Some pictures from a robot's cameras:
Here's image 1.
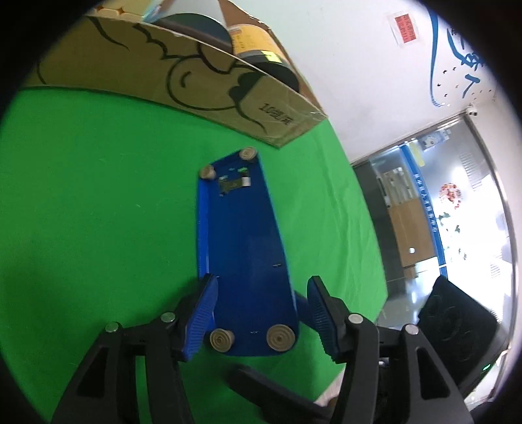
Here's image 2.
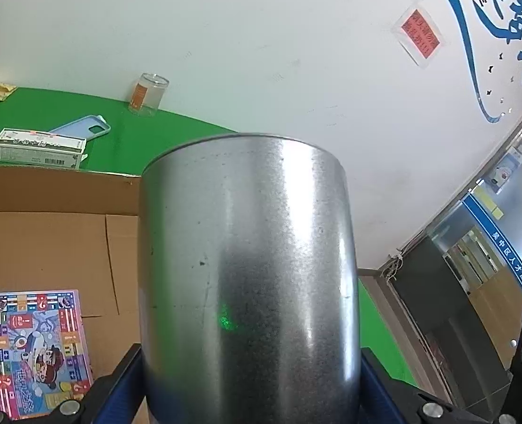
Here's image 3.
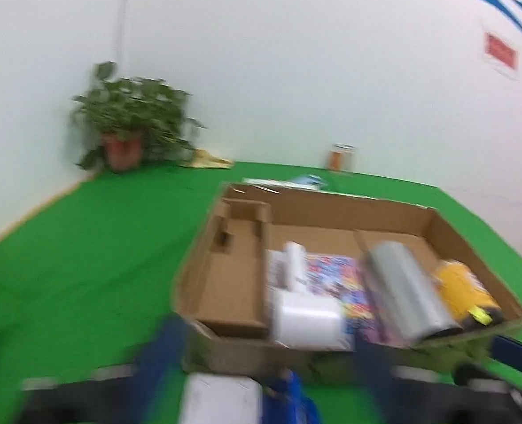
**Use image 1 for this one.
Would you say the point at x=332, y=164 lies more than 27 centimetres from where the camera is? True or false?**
True

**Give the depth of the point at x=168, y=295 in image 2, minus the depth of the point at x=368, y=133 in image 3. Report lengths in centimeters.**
-100.0 centimetres

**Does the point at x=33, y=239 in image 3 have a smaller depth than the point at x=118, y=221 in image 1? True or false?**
False

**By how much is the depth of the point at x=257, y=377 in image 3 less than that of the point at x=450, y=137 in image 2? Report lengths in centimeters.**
123.5 centimetres

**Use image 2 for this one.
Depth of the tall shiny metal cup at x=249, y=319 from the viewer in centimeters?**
Approximately 7.3 centimetres

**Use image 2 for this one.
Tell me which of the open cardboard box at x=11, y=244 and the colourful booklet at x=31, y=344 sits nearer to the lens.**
The colourful booklet

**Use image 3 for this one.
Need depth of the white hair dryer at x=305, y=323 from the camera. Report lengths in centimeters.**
Approximately 21.3 centimetres

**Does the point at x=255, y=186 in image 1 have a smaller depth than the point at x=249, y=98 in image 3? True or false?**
True

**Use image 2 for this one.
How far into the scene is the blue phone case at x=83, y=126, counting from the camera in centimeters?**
Approximately 55.2 centimetres

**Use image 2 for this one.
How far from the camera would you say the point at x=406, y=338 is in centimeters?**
Approximately 200.8 centimetres

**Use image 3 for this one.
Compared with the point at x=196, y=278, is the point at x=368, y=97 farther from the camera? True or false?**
True

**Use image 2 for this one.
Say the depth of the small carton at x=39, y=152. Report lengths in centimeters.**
Approximately 38.7 centimetres

